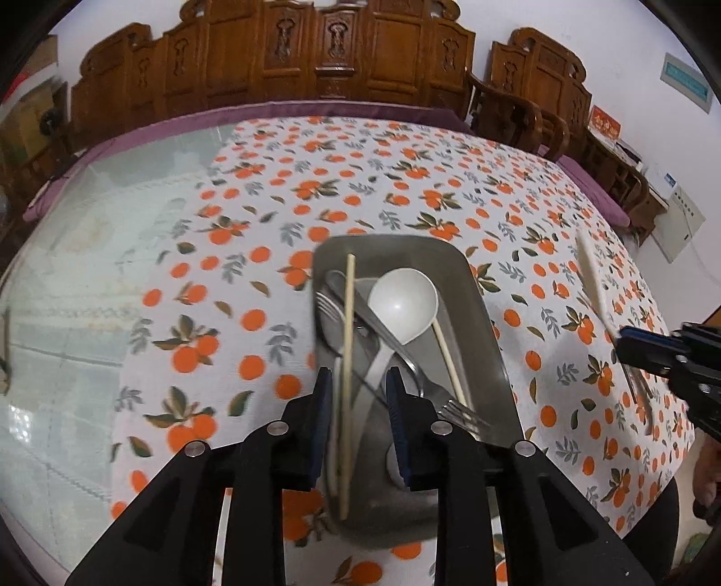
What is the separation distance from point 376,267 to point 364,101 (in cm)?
108.0

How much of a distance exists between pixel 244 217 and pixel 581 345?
16.44 inches

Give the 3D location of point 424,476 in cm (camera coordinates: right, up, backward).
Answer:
(1.8, -4.6, -6.4)

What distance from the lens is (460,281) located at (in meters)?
0.214

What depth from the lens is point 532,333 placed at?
0.243 meters

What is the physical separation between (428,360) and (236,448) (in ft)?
0.558

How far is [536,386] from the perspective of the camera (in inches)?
8.31

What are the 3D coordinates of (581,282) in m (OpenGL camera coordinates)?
(0.313, 0.034, -0.300)

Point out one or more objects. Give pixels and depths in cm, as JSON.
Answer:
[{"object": "metal tray", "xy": [459, 300], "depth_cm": 21.8}, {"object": "chopstick", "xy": [347, 351], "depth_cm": 18.5}]

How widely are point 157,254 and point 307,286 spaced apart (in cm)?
19.1

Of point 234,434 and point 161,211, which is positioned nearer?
point 234,434

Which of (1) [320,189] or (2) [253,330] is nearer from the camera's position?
(2) [253,330]

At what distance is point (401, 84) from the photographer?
0.882 metres

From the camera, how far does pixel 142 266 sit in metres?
0.243

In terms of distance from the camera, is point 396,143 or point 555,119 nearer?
point 396,143

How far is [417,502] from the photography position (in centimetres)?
15.4

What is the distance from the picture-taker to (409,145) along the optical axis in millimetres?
442

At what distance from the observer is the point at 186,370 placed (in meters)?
0.187
